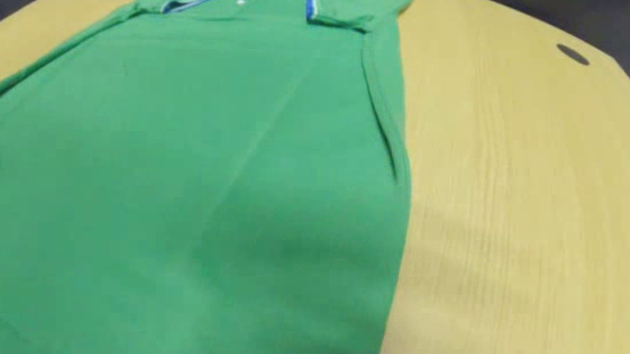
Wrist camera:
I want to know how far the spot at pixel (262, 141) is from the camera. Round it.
22 centimetres

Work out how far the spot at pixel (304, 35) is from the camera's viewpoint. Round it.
31 centimetres

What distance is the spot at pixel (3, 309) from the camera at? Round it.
13 centimetres

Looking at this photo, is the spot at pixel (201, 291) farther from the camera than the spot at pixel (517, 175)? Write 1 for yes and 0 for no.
0

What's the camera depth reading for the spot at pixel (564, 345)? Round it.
14 centimetres

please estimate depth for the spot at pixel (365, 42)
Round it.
31 centimetres

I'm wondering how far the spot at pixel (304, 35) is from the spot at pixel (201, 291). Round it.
27 centimetres

